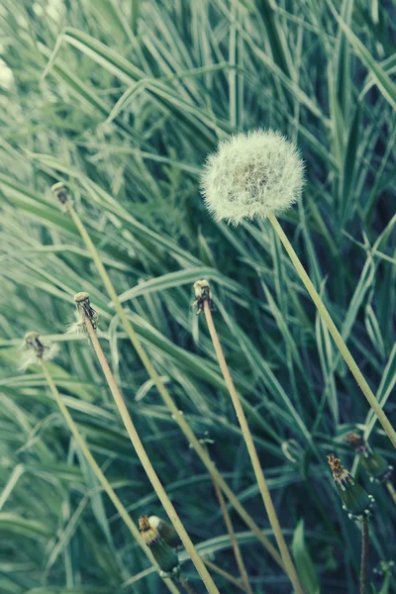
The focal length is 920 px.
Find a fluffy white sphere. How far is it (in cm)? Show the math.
Location: (252, 176)
Opposite edges: (205, 199), (299, 153)
Size in the image = sqrt((299 - 205)**2 + (199 - 153)**2) = 105 px
Real size ~ 4.2 cm
Depth = focal length * real size / size in the image = 920 * 4.2 / 105 = 36.8 cm
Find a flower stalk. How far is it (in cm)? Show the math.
Location: (159, 381)
Opposite edges: (52, 188), (281, 565)
Size in the image = sqrt((281 - 52)**2 + (565 - 188)**2) = 441 px
Real size ~ 19.6 cm
Depth = focal length * real size / size in the image = 920 * 19.6 / 441 = 40.9 cm
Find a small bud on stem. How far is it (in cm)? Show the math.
Location: (159, 547)
Opposite edges: (140, 518), (177, 576)
Size in the image = sqrt((177 - 140)**2 + (576 - 518)**2) = 69 px
Real size ~ 2.9 cm
Depth = focal length * real size / size in the image = 920 * 2.9 / 69 = 38.7 cm
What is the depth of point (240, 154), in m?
0.375
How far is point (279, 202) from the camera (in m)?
0.361
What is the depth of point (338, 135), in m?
0.528
